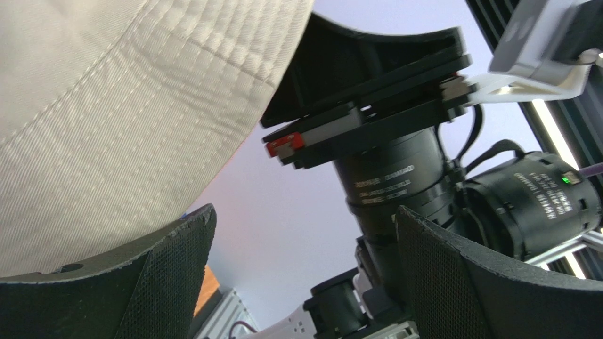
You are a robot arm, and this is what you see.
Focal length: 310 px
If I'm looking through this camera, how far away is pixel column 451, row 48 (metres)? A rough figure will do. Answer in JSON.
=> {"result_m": 0.12}
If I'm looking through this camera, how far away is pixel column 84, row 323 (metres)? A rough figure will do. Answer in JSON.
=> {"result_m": 0.06}
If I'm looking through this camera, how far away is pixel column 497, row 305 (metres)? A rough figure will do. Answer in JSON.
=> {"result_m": 0.07}
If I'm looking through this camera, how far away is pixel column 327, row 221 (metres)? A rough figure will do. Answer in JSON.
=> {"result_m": 0.85}
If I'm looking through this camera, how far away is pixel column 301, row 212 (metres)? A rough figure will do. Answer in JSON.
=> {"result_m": 0.86}
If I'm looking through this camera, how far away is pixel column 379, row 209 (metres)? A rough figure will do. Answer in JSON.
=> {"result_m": 0.15}
